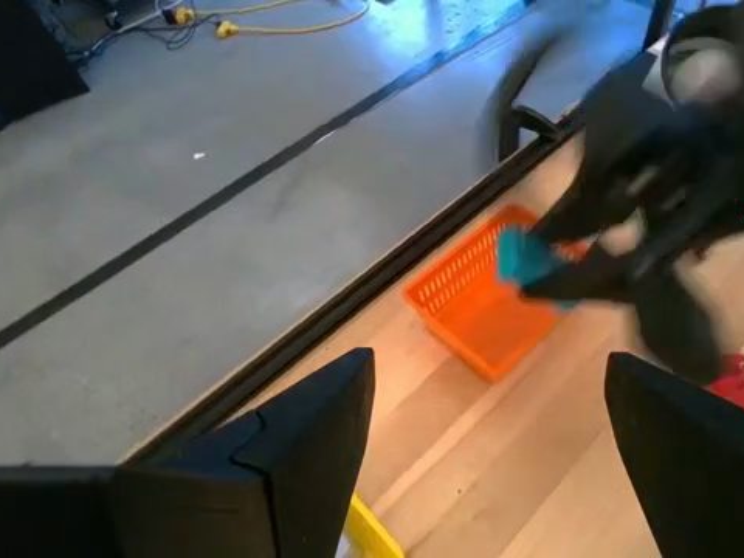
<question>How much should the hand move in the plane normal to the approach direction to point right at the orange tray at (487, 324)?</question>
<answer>Shift 32 millimeters to the right and 144 millimeters down.</answer>
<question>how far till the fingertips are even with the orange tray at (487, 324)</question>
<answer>It's 340 millimeters.</answer>
